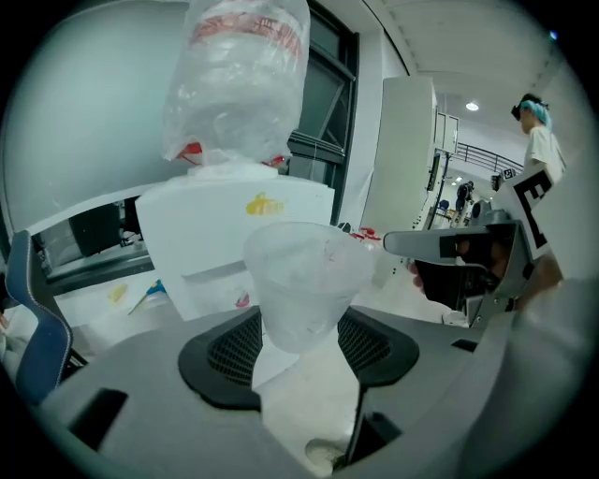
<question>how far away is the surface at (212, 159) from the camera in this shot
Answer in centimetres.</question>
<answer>17.5 centimetres.</answer>
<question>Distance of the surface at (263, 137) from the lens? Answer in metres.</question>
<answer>0.208 metres.</answer>
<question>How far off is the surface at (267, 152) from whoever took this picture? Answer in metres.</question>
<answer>0.248 metres.</answer>
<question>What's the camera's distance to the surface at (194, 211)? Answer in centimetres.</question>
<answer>12.8 centimetres.</answer>
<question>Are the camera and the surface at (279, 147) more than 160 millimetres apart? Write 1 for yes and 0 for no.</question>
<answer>1</answer>
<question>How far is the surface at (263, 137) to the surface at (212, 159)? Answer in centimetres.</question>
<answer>9.4 centimetres.</answer>
